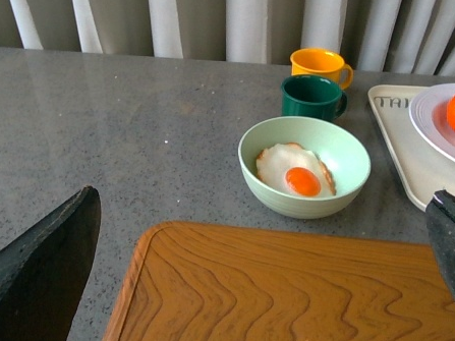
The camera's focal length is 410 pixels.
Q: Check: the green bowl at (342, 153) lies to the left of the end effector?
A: No
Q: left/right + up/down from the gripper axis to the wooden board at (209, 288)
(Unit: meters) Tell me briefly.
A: Go 0.020 meters left and 0.210 meters down.
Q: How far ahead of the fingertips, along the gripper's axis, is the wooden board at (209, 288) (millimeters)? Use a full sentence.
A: The forward distance from the fingertips along the gripper's axis to the wooden board at (209, 288) is 132 millimeters.
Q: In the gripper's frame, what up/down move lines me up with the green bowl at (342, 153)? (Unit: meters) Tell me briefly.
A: Move the gripper 0.182 meters down.
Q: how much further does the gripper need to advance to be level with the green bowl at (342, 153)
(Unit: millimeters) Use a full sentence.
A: The approach-axis offset between the TCP and the green bowl at (342, 153) is 278 millimeters.
